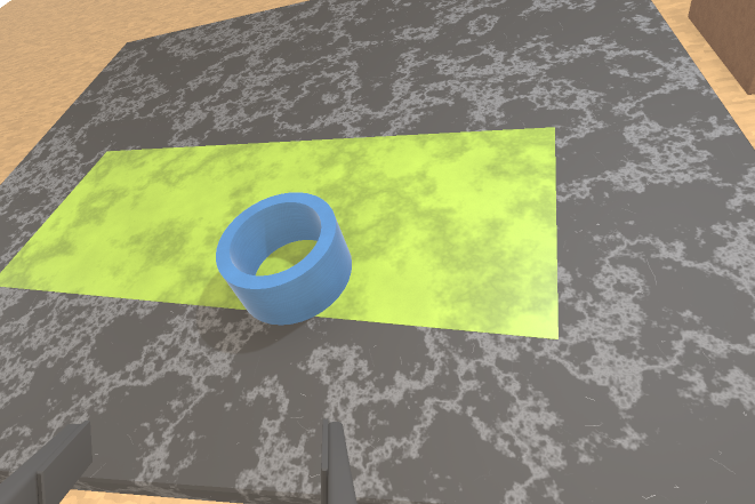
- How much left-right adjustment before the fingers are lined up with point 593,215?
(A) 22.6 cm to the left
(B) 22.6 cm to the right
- B
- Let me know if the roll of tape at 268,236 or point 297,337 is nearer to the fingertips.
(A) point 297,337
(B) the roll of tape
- A
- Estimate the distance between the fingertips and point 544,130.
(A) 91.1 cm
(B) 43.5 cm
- B
